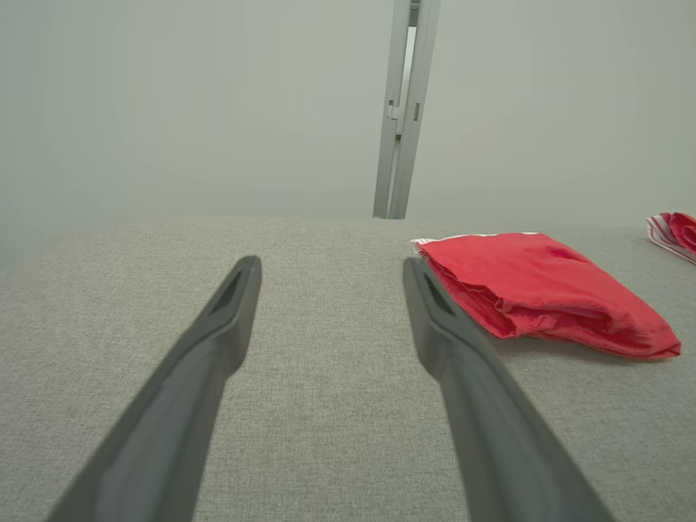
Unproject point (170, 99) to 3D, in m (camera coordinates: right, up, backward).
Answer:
(-0.364, 0.332, -0.682)

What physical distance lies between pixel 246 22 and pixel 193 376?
75.3 cm

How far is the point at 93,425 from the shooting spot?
212 millimetres

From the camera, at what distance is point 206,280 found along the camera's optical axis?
343 mm

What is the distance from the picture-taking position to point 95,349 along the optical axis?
0.857 feet

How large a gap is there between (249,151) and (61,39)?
0.414m

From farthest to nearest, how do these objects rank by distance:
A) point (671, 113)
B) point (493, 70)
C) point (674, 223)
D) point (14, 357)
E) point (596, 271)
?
1. point (671, 113)
2. point (493, 70)
3. point (674, 223)
4. point (596, 271)
5. point (14, 357)

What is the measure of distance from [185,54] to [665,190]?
1133 millimetres

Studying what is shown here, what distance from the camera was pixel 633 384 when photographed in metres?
0.275

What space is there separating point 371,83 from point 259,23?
24.2 centimetres

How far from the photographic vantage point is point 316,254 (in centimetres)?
39.9

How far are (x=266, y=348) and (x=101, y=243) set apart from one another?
29.0 cm

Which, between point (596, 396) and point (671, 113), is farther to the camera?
point (671, 113)

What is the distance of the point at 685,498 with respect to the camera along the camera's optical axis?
21.3 centimetres

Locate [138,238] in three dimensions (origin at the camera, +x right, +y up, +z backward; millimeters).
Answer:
(-261, 28, -421)

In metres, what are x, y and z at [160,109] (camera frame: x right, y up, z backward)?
(-0.387, 0.316, -0.688)

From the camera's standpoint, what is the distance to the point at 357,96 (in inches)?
28.19

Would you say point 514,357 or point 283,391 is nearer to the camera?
point 283,391

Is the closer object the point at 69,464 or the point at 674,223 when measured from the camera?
the point at 69,464

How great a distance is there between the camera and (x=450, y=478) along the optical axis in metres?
0.211

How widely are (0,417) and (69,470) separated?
0.237 feet

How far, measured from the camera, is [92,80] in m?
0.648

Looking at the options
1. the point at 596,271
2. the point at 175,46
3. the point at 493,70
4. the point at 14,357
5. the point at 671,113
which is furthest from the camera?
the point at 671,113
